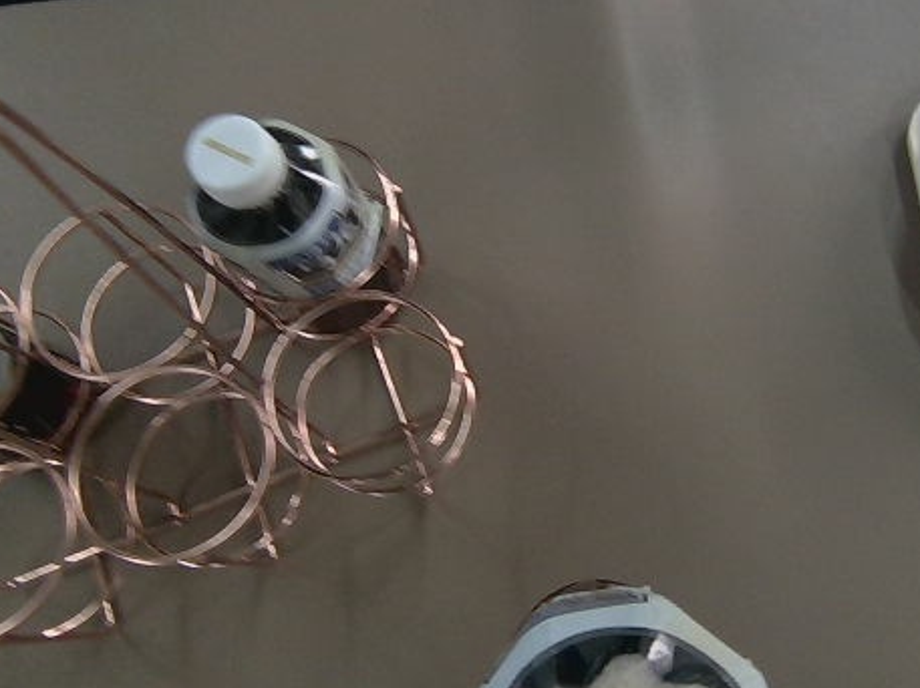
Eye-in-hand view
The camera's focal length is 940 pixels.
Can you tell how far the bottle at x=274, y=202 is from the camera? About 34.7 centimetres.
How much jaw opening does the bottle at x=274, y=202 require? Close to 5.8 centimetres.
